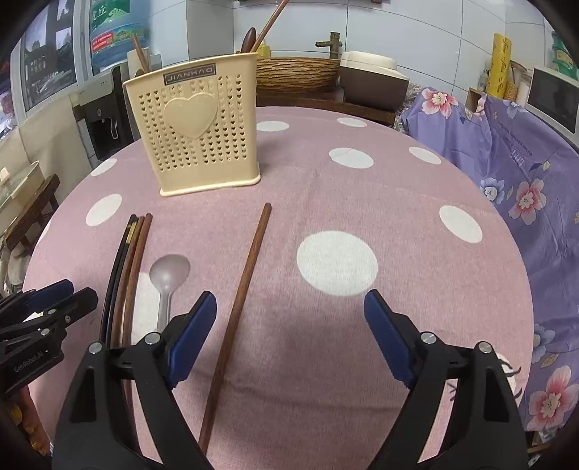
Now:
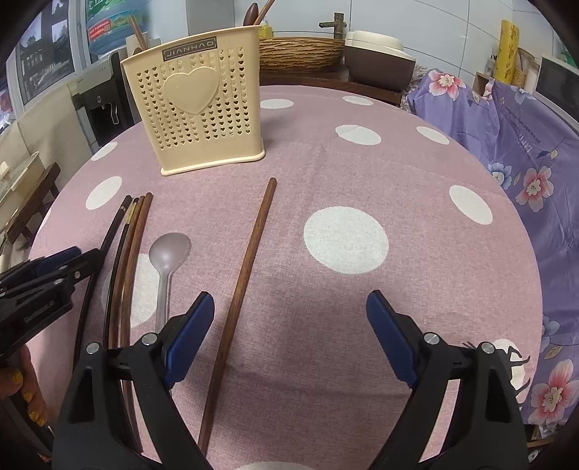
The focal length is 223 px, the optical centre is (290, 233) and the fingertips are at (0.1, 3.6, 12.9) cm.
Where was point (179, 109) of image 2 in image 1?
[179, 133]
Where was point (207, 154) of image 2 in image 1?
[205, 177]
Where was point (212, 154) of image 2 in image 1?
[210, 177]
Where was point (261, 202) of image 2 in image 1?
[257, 226]
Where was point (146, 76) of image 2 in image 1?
[147, 99]
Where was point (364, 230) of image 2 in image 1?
[355, 254]
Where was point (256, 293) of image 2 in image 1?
[251, 314]
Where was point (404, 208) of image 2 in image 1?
[394, 231]
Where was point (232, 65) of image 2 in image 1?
[230, 92]
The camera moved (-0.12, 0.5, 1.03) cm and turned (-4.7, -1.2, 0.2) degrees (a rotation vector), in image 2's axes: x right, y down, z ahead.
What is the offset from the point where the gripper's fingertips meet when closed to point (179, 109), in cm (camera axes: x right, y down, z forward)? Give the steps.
Same point in image 1: (179, 133)
Lens distortion: too large to triangulate
Estimated depth ≈ 18.0 cm
Right of the camera ≈ -11.3 cm
Down from the camera ≈ -12.6 cm
From the fingertips = (right, down, depth) − fingertips = (-11.3, -12.6, 18.0) − (0.1, 3.6, 12.9) = (-11.4, -16.2, 5.1) cm
If I closed now, would that point be between the fingertips? no
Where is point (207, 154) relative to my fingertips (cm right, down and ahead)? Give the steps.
Same point in image 1: (205, 177)
Lens distortion: small
With the camera's turn undone = (205, 177) rotated by (4.7, 1.2, -0.2) degrees = (208, 158)
Shift in y = 158 − 154 = 4 px, too small to triangulate
Estimated depth ≈ 23.1 cm
Right of the camera ≈ -9.5 cm
Down from the camera ≈ -9.1 cm
From the fingertips = (right, down, depth) − fingertips = (-9.5, -9.1, 23.1) − (0.1, 3.6, 12.9) = (-9.6, -12.7, 10.2) cm
If I closed now, would that point be between the fingertips? no
